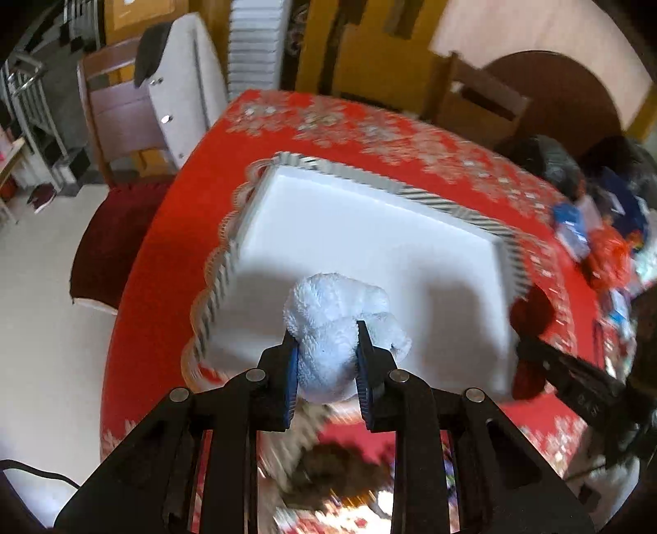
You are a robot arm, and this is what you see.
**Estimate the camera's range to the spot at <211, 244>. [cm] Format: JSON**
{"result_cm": 22.8}

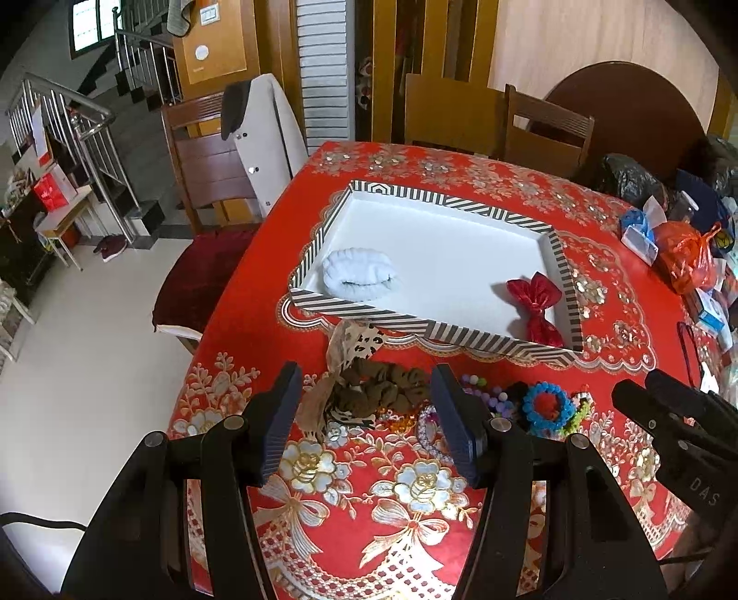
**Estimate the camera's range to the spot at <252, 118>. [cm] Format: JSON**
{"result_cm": 66.7}

